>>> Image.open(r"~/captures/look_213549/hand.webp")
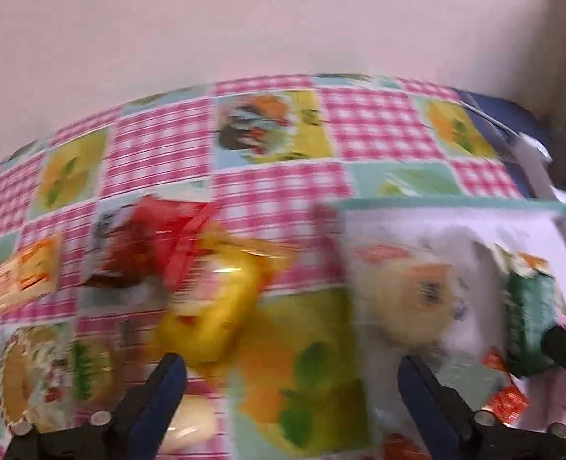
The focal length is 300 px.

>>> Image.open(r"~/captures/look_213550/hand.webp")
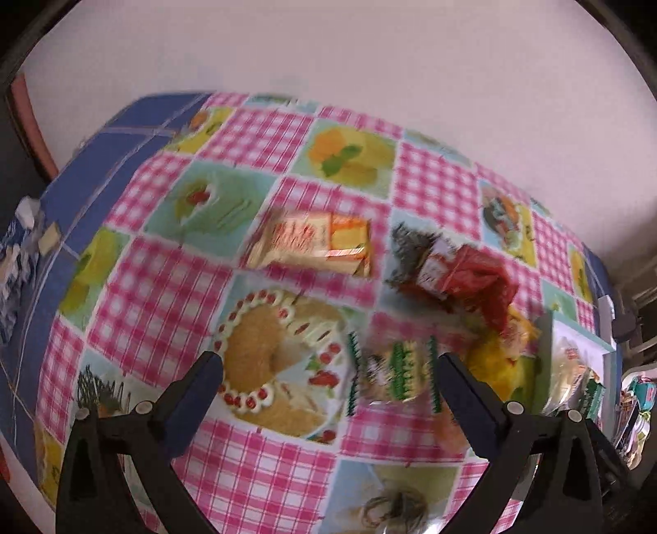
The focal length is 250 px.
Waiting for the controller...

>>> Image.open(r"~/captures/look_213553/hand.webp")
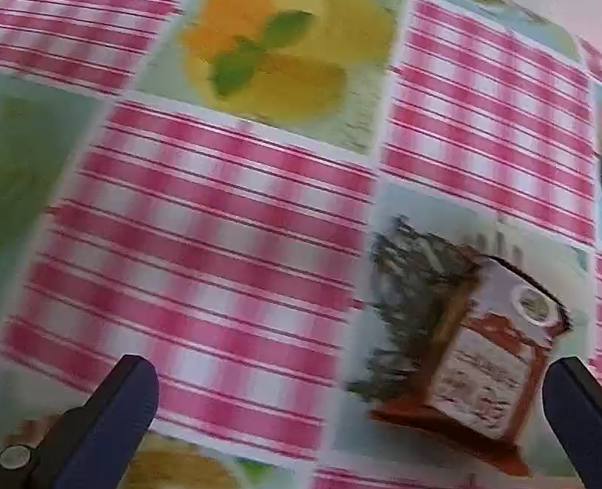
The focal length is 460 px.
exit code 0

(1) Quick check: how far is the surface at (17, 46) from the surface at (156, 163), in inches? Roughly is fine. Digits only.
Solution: 5
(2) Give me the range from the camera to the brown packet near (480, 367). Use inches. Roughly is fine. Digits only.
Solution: 6
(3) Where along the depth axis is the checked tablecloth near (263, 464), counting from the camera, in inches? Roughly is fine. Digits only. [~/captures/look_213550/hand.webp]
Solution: 6
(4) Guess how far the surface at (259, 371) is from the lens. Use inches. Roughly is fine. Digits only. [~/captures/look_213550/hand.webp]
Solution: 7
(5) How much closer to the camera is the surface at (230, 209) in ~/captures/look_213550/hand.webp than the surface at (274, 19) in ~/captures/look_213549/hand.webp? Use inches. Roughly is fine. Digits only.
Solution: 3
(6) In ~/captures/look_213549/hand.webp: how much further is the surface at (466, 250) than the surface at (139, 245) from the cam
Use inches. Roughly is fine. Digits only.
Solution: 2
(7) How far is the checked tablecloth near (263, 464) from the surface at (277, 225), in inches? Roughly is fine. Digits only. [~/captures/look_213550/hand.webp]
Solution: 7
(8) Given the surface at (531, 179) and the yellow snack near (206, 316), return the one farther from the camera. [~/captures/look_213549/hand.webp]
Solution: surface at (531, 179)
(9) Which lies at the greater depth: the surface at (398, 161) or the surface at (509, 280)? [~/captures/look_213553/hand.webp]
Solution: surface at (398, 161)
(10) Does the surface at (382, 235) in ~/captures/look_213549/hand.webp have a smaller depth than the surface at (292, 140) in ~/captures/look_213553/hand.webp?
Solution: No
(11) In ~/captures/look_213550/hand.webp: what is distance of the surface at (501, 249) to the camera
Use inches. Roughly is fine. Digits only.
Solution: 11
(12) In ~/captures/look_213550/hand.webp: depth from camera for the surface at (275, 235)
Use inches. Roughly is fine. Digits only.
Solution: 7
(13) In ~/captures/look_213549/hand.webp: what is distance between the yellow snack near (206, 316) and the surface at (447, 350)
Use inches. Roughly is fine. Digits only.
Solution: 6
